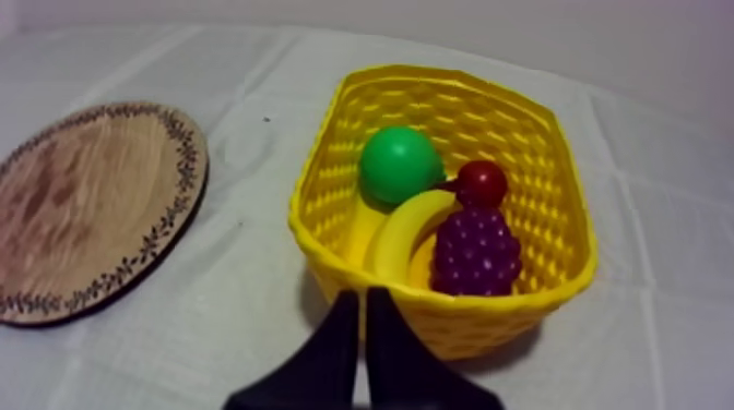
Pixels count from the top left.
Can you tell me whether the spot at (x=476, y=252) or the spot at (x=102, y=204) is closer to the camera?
spot at (x=476, y=252)
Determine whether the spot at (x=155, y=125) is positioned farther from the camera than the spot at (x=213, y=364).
Yes
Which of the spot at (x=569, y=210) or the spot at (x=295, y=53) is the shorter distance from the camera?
spot at (x=569, y=210)
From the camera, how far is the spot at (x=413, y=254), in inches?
13.2
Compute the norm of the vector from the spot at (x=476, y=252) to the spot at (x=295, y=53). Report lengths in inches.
16.5
